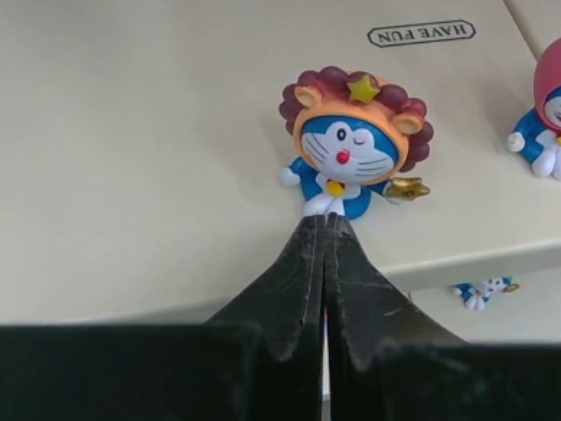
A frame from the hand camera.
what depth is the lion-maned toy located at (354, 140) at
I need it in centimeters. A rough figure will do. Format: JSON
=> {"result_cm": 13}
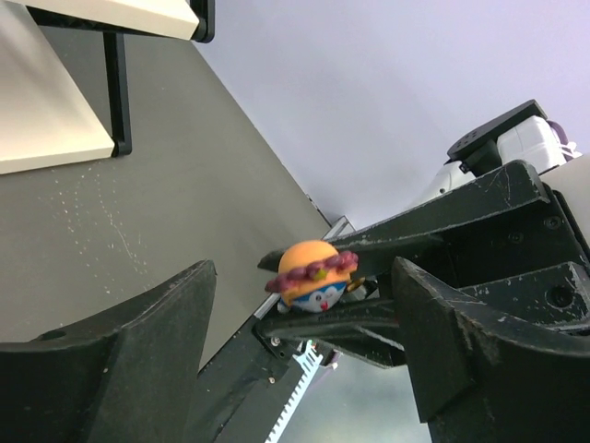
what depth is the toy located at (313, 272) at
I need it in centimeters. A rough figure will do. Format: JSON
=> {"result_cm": 14}
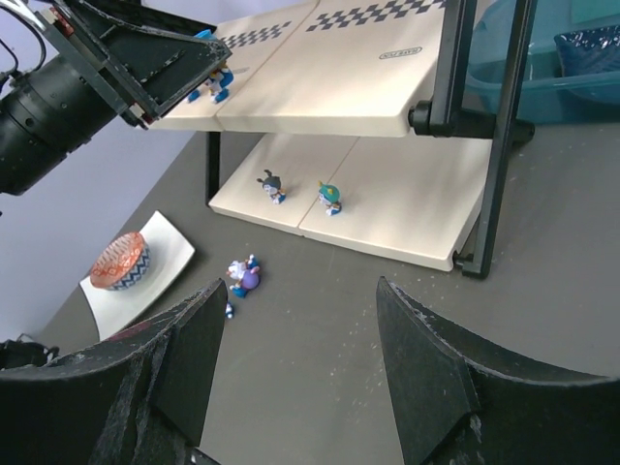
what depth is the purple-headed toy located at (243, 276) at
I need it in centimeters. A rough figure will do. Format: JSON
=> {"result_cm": 55}
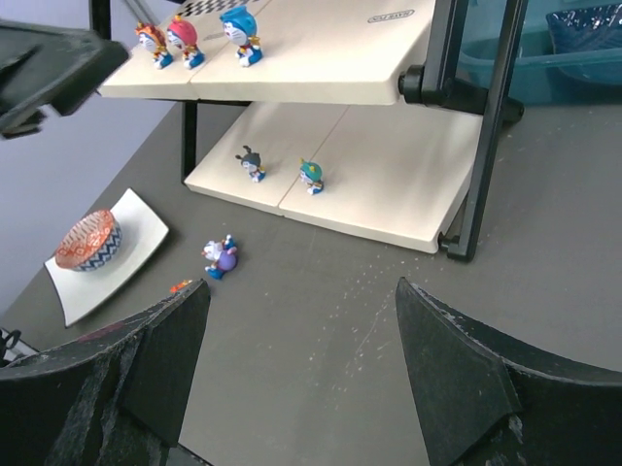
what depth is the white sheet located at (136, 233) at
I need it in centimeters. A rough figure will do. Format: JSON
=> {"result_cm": 66}
